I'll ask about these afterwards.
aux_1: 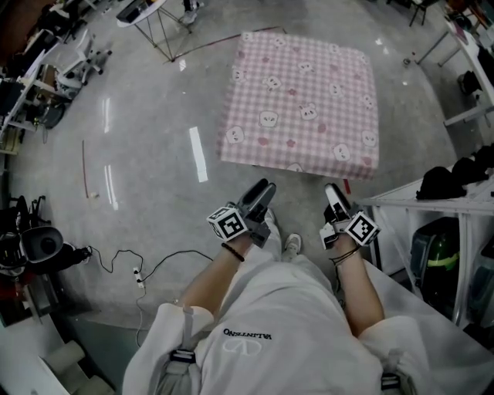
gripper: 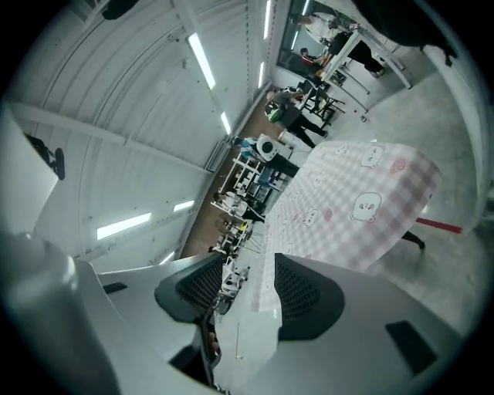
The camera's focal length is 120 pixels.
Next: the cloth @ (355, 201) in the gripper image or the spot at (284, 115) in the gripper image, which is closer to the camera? I'd say the cloth @ (355, 201) in the gripper image.
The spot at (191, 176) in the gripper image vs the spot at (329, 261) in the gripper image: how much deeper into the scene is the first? by 350.1 cm
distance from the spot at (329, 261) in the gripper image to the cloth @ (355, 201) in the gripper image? About 17.0 cm apart.
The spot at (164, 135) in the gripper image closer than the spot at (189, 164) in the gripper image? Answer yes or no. Yes
